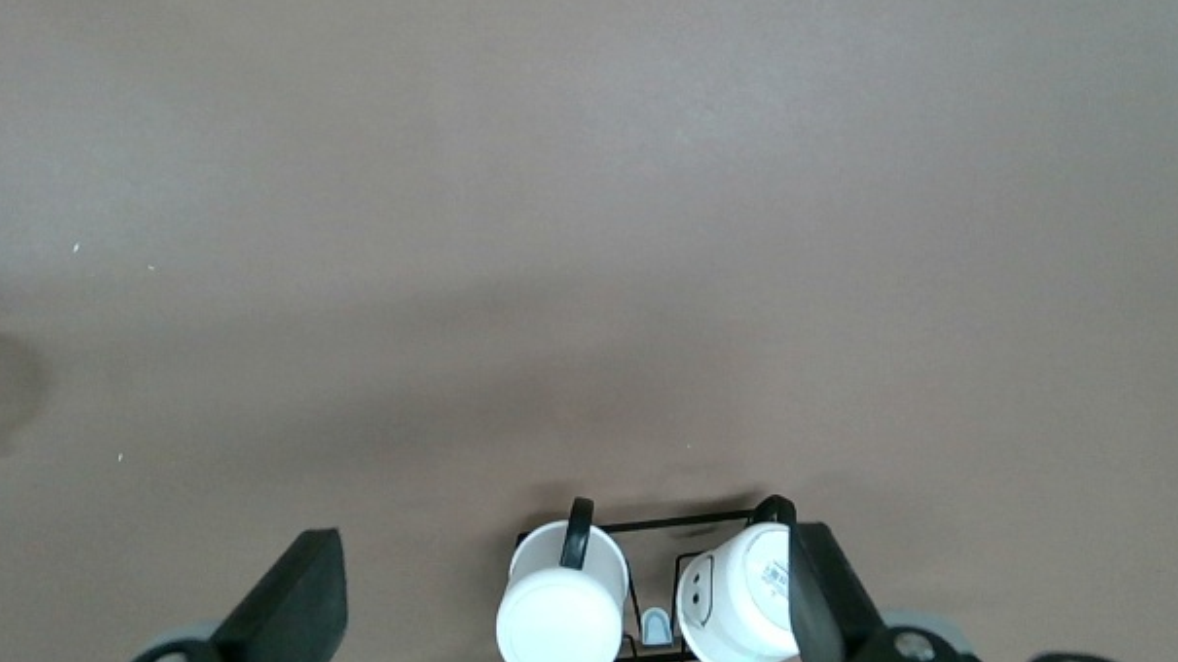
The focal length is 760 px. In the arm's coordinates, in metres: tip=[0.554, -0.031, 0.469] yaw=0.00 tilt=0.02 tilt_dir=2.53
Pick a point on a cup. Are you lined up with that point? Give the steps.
Cup: at (559, 620)
Going straight down, the gripper lands at: (611, 277)
Gap right in the picture ≈ -0.036 m
Gap up in the picture ≈ -0.214 m
Picture right, in the arm's axes = (cos(yaw), sin(yaw)) = (cos(0.00), sin(0.00)) = (1.000, 0.000)
Picture up, in the arm's axes = (-sin(yaw), cos(yaw)) = (0.000, 1.000)
Move = gap right × picture right + gap up × picture up = -0.036 × (1.000, 0.000) + (-0.214) × (0.000, 1.000) = (-0.036, -0.214) m
Goal = tip + move = (0.554, -0.031) + (-0.036, -0.214) = (0.518, -0.245) m
Length of the move = √((-0.036)² + (-0.214)²) = 0.217 m
Lined up (within 0.02 m)? 0.217 ≥ 0.02, so no
